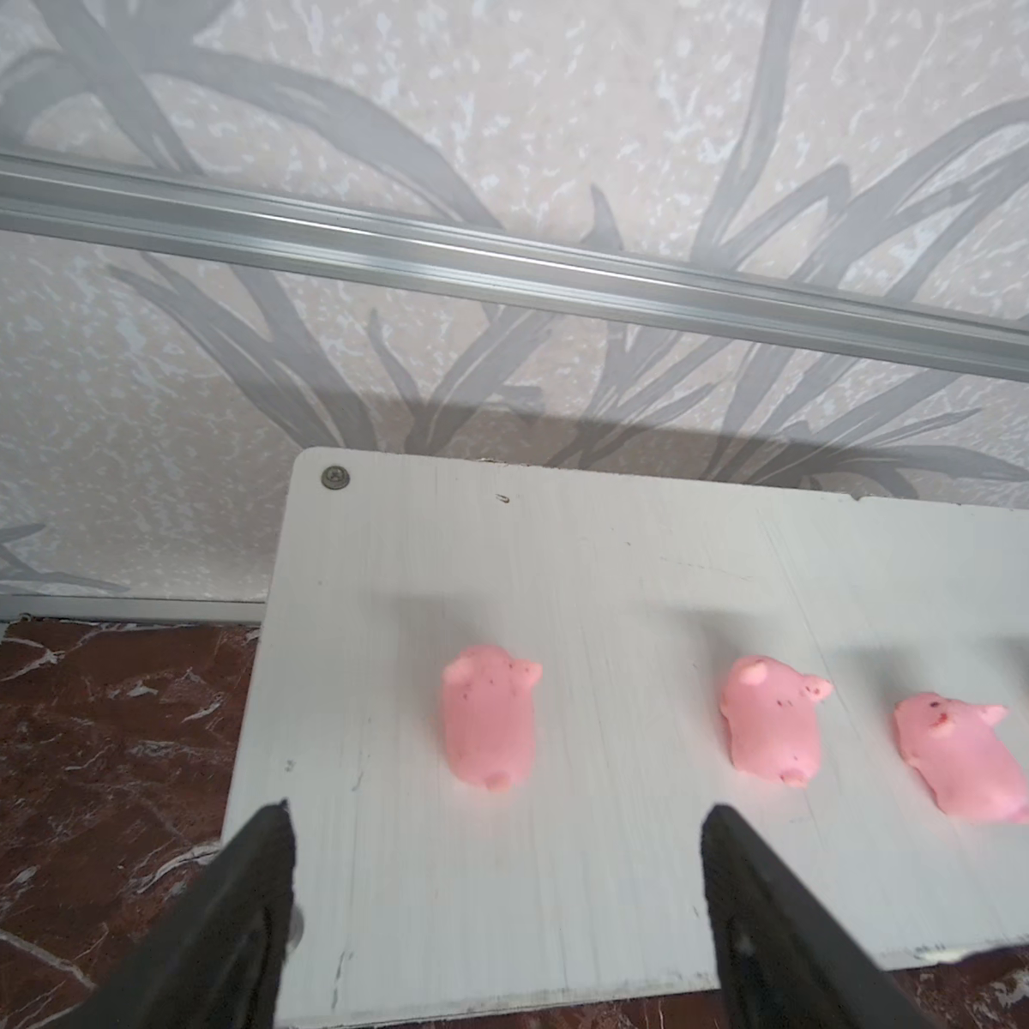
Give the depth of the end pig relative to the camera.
18.5 cm.

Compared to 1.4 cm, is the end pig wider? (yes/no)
yes

